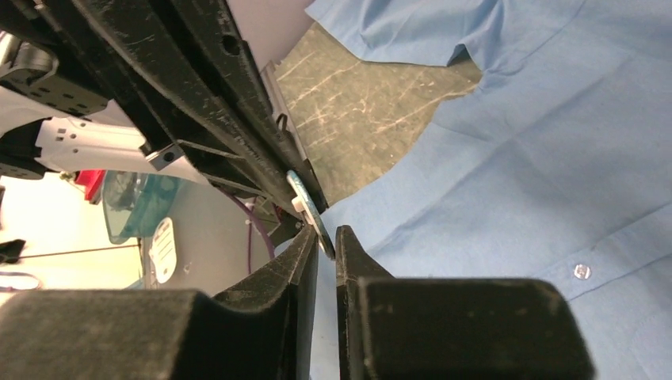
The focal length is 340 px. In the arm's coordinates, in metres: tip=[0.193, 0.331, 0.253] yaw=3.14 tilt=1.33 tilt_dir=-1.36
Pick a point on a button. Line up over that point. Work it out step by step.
Button: at (582, 269)
Going straight down, the gripper lands at: (504, 282)
Gap right in the image ~ 0.063 m
Gap up in the image ~ 0.004 m
Image right, in the arm's axes = (cos(yaw), sin(yaw)) = (cos(3.14), sin(3.14)) = (-1.000, 0.002)
Image up, in the arm's axes = (-sin(yaw), cos(yaw)) = (-0.002, -1.000)
Move = gap right * image right + gap up * image up = 0.063 * (-1.000, 0.002) + 0.004 * (-0.002, -1.000) = (-0.063, -0.004) m
New position = tip + move = (0.193, 0.331) + (-0.063, -0.004) = (0.130, 0.327) m
Distance to move = sqrt((-0.063)**2 + (-0.004)**2) = 0.063 m
Lined up before moving (within 0.02 m)? 0.063 >= 0.02, so no
